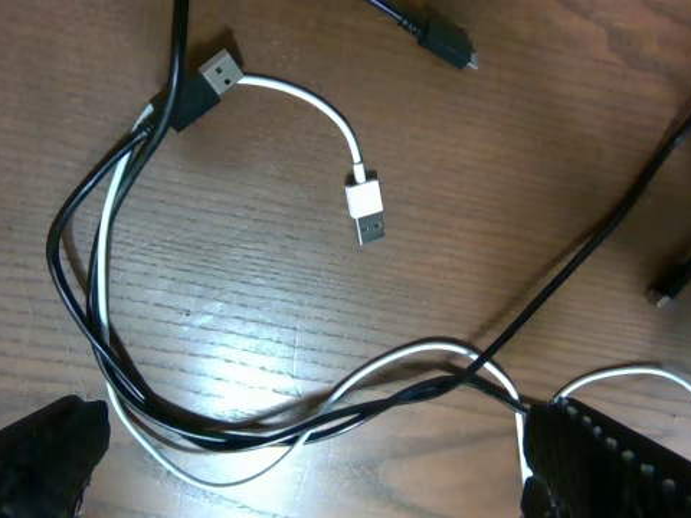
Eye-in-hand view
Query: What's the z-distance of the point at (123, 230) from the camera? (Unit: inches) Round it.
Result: 7
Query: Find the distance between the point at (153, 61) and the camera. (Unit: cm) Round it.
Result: 17
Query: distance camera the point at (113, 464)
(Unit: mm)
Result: 218
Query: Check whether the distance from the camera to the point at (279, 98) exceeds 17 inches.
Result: no
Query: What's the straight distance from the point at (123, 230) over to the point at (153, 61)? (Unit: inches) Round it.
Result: 3
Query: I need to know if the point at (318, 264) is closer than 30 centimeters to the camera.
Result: yes
